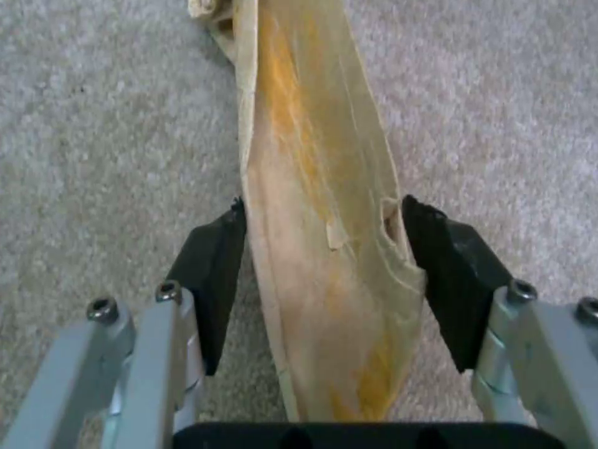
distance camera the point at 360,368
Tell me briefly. About 13.0 cm from the camera.
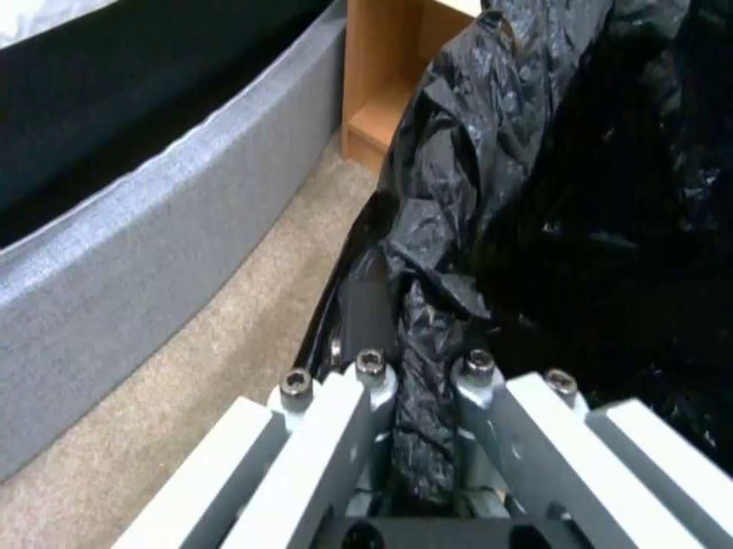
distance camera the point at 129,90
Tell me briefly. About 38.2 cm from the camera.
